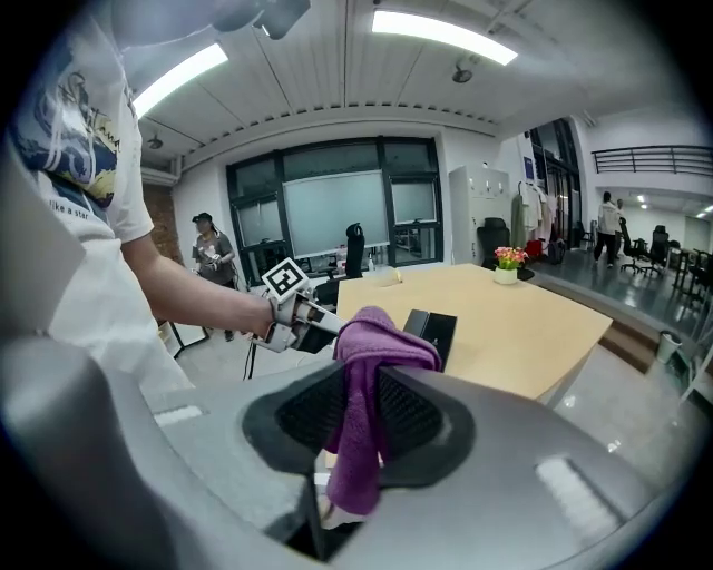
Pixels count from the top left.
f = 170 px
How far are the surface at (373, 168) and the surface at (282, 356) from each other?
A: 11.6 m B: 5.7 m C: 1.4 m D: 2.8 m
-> D
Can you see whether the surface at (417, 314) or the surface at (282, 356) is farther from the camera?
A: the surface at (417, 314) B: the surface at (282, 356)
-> B
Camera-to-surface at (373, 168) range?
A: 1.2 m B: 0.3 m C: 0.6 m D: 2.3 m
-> D
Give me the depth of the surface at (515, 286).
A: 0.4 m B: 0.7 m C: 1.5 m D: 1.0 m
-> B
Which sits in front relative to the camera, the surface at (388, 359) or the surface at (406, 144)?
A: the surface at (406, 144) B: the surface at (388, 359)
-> B
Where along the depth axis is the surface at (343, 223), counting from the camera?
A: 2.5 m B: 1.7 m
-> A
